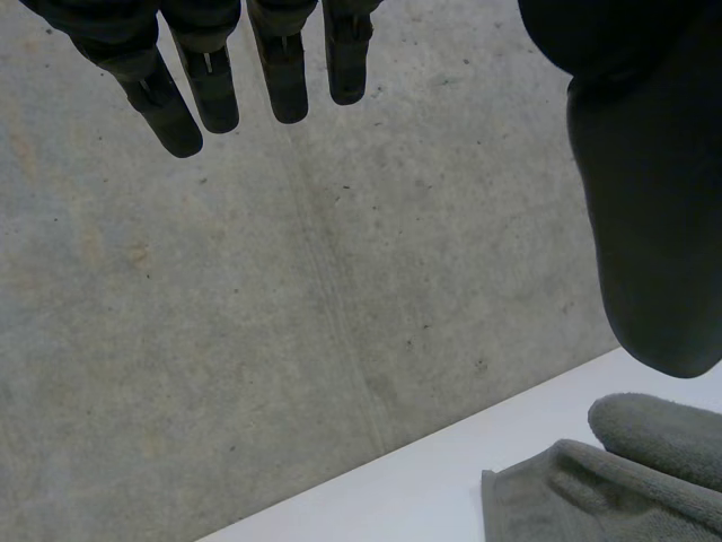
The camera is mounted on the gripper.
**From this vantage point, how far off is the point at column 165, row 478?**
~616 millimeters

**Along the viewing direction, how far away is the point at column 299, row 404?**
~675 millimeters

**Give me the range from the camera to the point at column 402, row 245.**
~741 millimeters

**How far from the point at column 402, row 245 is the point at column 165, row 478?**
~495 millimeters

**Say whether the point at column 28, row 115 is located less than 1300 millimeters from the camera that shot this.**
Yes

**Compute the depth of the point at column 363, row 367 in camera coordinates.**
~707 millimeters

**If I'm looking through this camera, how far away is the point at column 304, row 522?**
~576 millimeters

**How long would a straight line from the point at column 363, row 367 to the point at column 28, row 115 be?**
~599 millimeters

